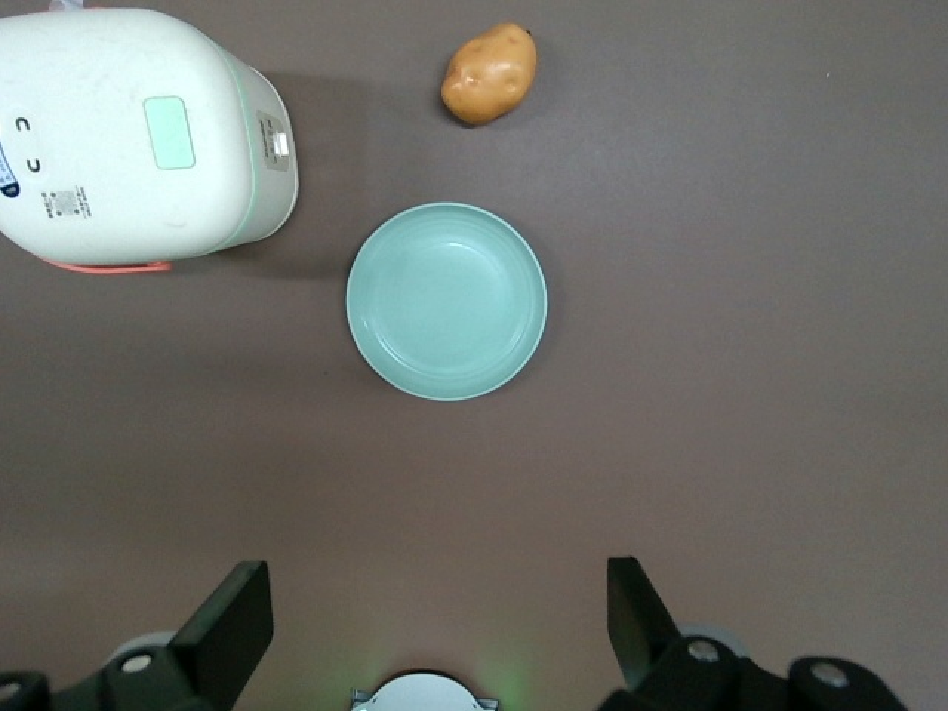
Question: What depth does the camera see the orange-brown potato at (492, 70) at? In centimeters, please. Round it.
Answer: Somewhere near 48 centimeters.

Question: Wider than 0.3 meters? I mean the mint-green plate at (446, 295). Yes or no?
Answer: No

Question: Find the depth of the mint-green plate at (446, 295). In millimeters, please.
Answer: About 576 millimeters from the camera.

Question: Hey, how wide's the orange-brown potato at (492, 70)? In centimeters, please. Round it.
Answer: My estimate is 9 centimeters.

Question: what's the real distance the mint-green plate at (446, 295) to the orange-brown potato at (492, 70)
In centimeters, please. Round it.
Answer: 21 centimeters

